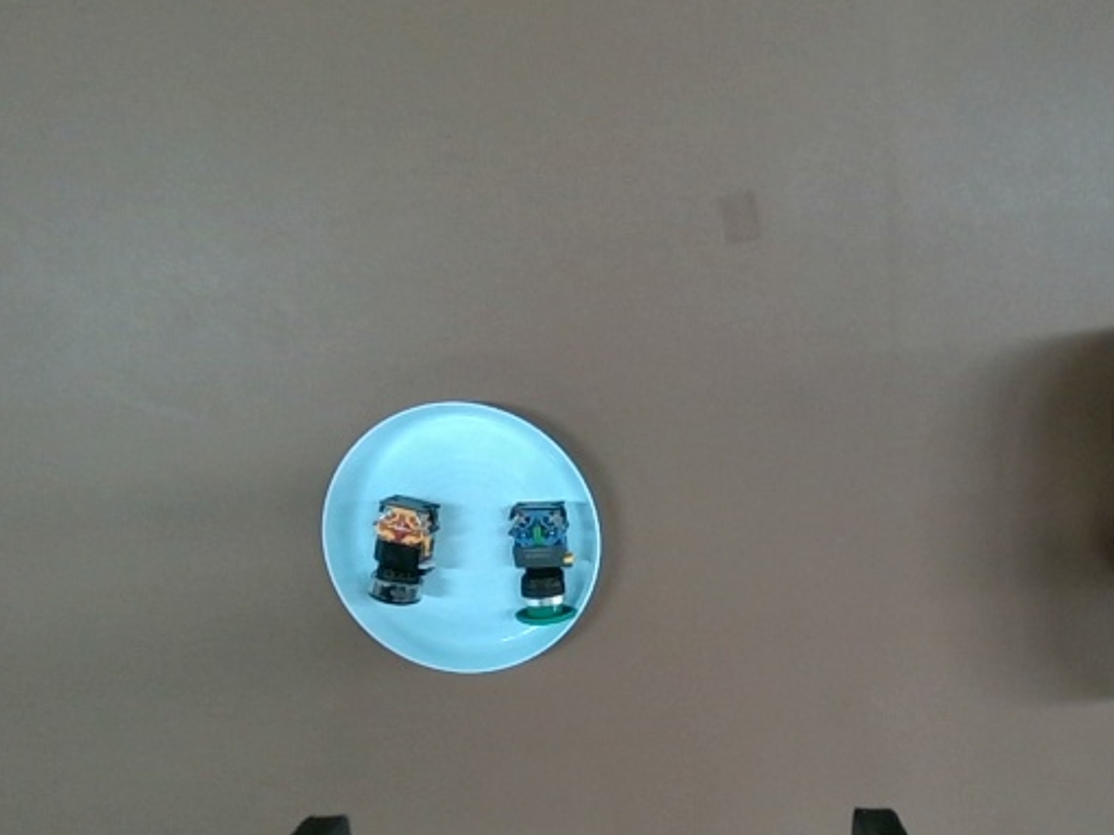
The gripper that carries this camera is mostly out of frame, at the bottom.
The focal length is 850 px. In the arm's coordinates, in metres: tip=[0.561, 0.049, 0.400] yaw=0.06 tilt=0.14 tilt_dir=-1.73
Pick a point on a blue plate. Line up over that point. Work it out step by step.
Blue plate: pixel (467, 456)
Spot straight below the gripper: (664, 463)
Error right in the picture ≈ -0.131 m
Error up in the picture ≈ 0.006 m
Picture right, in the arm's axes = (cos(yaw), sin(yaw)) = (cos(0.06), sin(0.06)) = (0.998, 0.060)
Picture up, in the arm's axes = (-sin(yaw), cos(yaw)) = (-0.060, 0.998)
Move = error right · picture right + error up · picture up = -0.131 · (0.998, 0.060) + 0.006 · (-0.060, 0.998) = (-0.131, -0.002) m
New position = tip + move = (0.561, 0.049) + (-0.131, -0.002) = (0.430, 0.047) m
Distance to move = √((-0.131)² + (-0.002)²) = 0.131 m
Lined up to begin with (within 0.02 m)? 0.131 ≥ 0.02, so no
